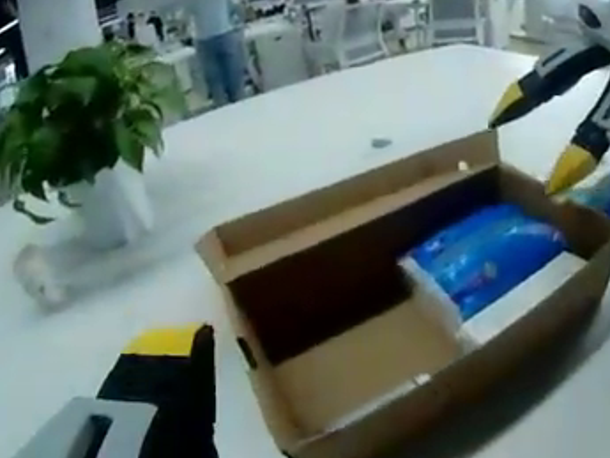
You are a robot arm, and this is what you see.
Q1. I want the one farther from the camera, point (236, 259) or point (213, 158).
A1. Point (213, 158).

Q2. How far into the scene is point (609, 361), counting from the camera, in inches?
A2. 8.6in.

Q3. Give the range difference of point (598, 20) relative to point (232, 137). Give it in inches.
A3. -26.6in.

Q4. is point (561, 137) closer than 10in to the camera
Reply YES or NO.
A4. NO.

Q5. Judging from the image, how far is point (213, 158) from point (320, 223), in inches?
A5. 15.4in.

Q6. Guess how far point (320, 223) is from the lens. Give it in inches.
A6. 18.3in.

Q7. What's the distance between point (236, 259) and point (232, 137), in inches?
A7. 18.8in.

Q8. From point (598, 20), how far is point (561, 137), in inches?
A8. 15.9in.

